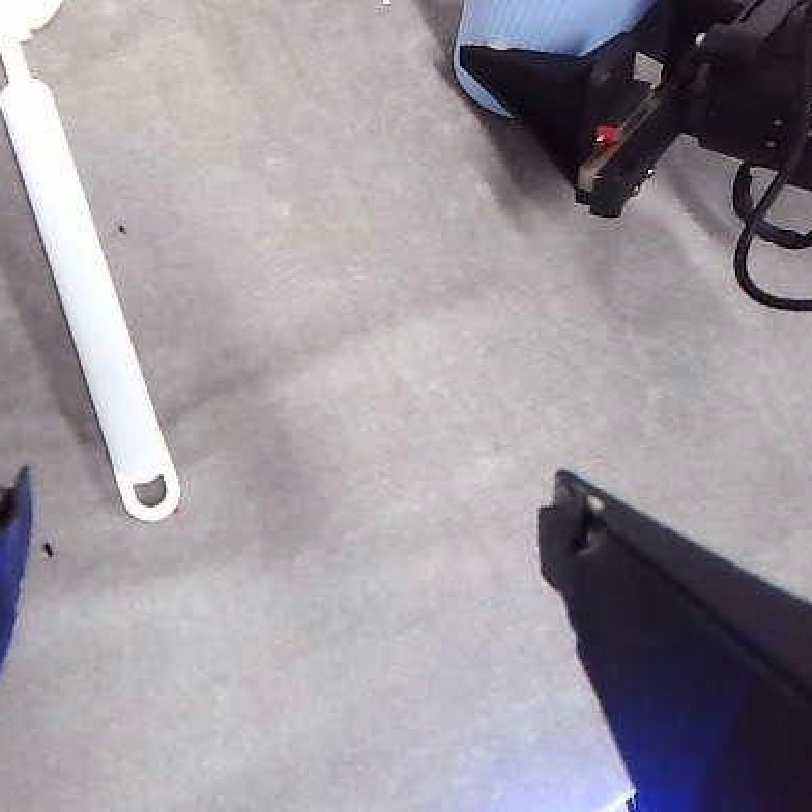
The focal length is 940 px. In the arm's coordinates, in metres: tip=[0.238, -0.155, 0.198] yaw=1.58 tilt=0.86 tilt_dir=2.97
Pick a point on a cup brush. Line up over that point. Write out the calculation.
Cup brush: at (59, 235)
Spot straight below the gripper: (172, 678)
Error right in the image ≈ -0.050 m
Error up in the image ≈ 0.142 m
Image right, in the arm's axes = (cos(yaw), sin(yaw)) = (cos(1.58), sin(1.58)) = (-0.009, 1.000)
Image up, in the arm's axes = (-sin(yaw), cos(yaw)) = (-1.000, -0.009)
Move = error right × image right + error up × image up = -0.050 × (-0.009, 1.000) + 0.142 × (-1.000, -0.009) = (-0.142, -0.051) m
Target = tip + move = (0.238, -0.155) + (-0.142, -0.051) = (0.096, -0.206) m
Distance to move = √((-0.142)² + (-0.051)²) = 0.151 m
Already lined up (within 0.02 m)? 0.151 ≥ 0.02, so no
